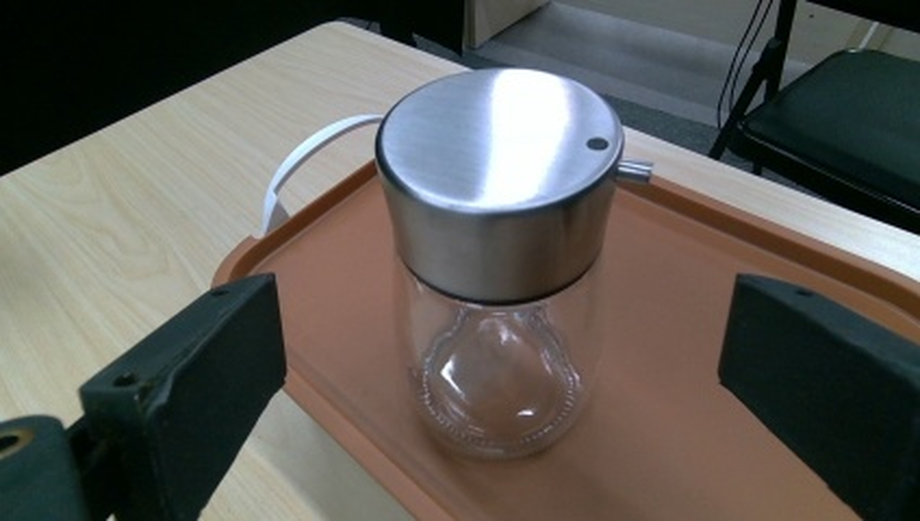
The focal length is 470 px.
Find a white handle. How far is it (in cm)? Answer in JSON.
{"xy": [272, 211], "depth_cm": 21.4}
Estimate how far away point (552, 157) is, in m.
0.091
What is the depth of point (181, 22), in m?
0.729
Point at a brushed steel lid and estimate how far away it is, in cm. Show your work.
Position in the image: (500, 142)
Edge pixels: (385, 186), (612, 186)
Apparent size = 612 − 385 = 227 px
True size ≈ 4.3 cm
Depth = focal length × true size ÷ apparent size = 470 × 4.3 ÷ 227 = 8.9 cm
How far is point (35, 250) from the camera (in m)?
0.363
